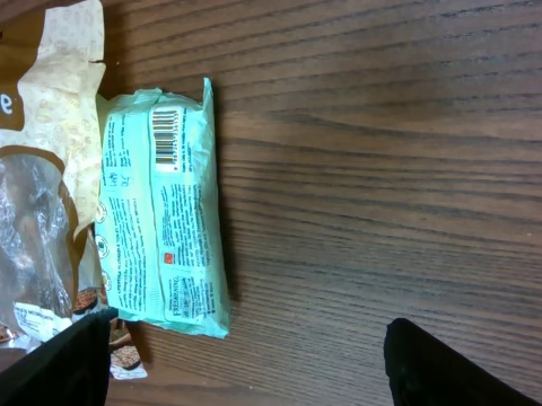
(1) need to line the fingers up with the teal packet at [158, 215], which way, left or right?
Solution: left
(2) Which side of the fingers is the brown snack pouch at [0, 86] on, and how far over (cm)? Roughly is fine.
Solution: 13 to the left
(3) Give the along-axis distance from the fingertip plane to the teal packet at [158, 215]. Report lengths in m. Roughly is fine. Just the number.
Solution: 0.09
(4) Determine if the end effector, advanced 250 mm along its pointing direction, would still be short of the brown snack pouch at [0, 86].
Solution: No.
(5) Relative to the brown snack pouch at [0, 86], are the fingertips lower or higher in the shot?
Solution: Lower.
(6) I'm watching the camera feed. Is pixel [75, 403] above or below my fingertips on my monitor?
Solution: Below.
